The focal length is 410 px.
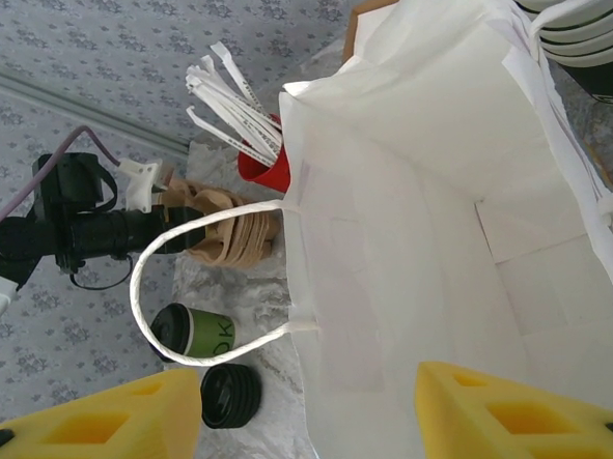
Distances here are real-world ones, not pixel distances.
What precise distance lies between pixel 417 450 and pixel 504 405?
15.7 cm

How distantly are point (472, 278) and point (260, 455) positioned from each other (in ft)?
1.368

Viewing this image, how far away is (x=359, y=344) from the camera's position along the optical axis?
0.690 ft

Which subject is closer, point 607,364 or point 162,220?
point 607,364

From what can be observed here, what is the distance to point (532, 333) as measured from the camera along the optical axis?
35.7 centimetres

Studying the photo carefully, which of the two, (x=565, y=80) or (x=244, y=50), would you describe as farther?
(x=244, y=50)

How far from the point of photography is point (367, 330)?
0.219 metres

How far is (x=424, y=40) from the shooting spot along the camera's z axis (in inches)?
8.38

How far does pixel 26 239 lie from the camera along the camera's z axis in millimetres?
419

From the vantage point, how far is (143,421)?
0.066 meters

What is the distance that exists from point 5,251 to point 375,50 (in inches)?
16.08

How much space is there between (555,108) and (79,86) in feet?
3.000

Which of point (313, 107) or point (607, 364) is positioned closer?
point (313, 107)

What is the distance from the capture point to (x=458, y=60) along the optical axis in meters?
0.237

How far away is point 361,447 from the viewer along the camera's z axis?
0.184 m

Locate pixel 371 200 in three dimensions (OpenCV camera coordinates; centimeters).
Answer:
(4.3, -1.9, 26.9)

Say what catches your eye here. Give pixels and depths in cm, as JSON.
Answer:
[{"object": "paper bag", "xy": [405, 240], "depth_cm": 27.6}]

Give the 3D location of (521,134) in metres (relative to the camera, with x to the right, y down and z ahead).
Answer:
(0.173, -0.077, 0.326)
